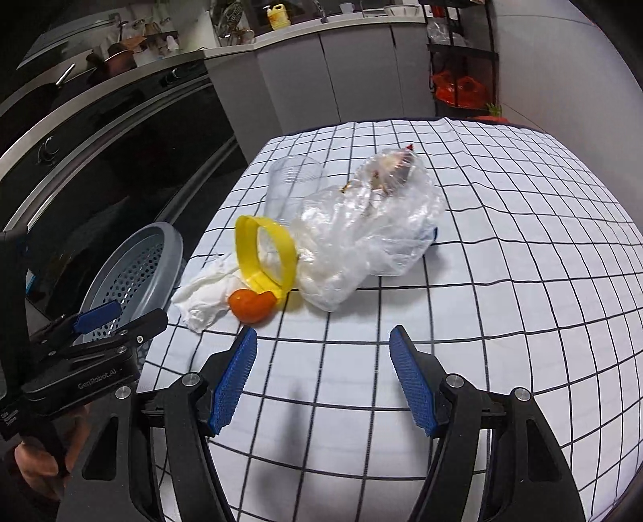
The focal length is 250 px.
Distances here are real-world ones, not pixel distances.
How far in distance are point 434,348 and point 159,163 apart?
71.6cm

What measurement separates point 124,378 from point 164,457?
105 mm

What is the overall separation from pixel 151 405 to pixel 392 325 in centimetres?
15.7

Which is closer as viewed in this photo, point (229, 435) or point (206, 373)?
point (206, 373)

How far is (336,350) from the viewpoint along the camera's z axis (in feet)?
0.560

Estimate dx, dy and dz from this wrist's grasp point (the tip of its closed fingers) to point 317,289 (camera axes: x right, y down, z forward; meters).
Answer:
(-0.006, -0.025, 0.048)

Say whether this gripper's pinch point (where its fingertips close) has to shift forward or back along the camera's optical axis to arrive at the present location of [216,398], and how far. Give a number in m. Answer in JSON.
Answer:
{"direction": "back", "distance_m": 0.060}

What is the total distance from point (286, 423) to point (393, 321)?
0.105 meters

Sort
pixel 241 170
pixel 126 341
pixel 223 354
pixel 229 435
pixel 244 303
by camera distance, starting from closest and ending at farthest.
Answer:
pixel 223 354
pixel 126 341
pixel 229 435
pixel 244 303
pixel 241 170

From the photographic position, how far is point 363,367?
6.23 inches

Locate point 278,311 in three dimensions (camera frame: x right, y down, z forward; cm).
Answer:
(-3.8, 3.2, 20.3)

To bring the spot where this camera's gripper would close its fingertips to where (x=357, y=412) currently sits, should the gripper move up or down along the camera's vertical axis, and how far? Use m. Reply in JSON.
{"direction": "down", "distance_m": 0.052}

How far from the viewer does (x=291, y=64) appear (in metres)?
0.934

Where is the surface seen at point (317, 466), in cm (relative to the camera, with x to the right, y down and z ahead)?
(-0.4, 12.1, 12.1)

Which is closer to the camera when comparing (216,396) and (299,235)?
(216,396)

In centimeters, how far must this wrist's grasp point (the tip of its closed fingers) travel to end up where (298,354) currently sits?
5.5

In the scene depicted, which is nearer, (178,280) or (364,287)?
(364,287)

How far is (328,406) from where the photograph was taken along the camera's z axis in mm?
146

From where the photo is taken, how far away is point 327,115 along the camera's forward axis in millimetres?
1172

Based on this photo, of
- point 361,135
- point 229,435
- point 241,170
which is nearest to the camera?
point 229,435

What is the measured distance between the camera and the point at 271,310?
0.206m

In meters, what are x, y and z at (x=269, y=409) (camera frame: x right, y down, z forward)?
(-0.038, 0.095, 0.152)

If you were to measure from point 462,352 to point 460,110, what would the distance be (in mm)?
1021

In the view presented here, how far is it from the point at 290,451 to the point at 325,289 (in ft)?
0.384

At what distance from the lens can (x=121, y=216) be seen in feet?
1.355

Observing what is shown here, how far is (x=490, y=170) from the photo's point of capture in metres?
0.263

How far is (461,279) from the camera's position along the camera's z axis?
7.02 inches
